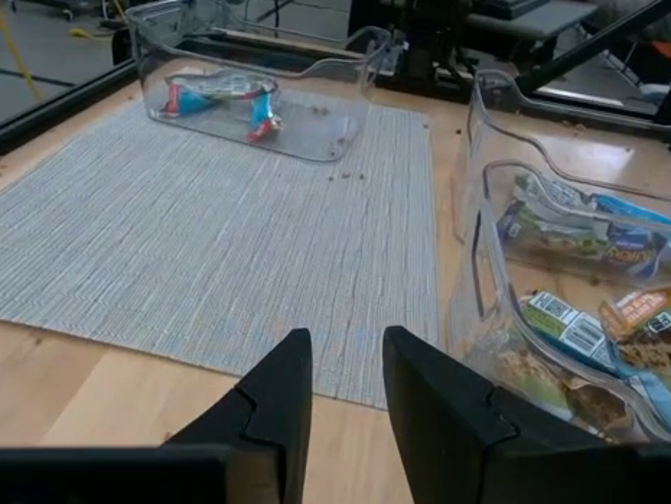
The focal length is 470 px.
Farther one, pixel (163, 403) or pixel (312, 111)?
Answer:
Pixel (312, 111), it's more distant.
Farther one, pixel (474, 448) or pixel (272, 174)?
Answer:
Pixel (272, 174), it's more distant.
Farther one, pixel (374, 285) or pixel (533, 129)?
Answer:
Pixel (533, 129), it's more distant.
